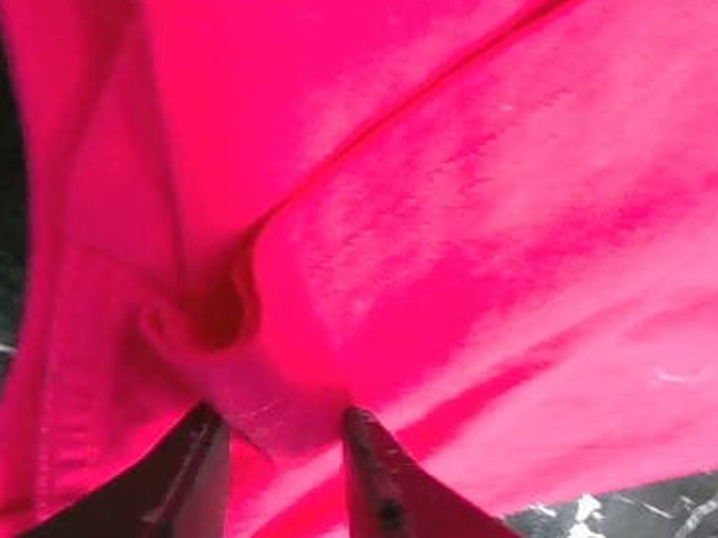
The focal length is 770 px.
<question>How far does the spot at pixel (503, 495) lie from the point of view of this shot?</question>
<answer>206 mm</answer>
<question>What's farther from the viewpoint: the spot at pixel (57, 14) or the spot at pixel (491, 191)?</question>
<answer>The spot at pixel (491, 191)</answer>
<question>For this image, determine the depth of the spot at pixel (348, 144).</question>
<answer>129 mm</answer>
<question>Tell me how far into the scene the spot at pixel (454, 389) sits, measured from the camera.</question>
<answer>165 mm</answer>
<question>Camera-to-spot at pixel (312, 199) range?</question>
<answer>129 mm</answer>
<question>camera to the spot at pixel (216, 503) distance pls</question>
<answer>140 mm</answer>
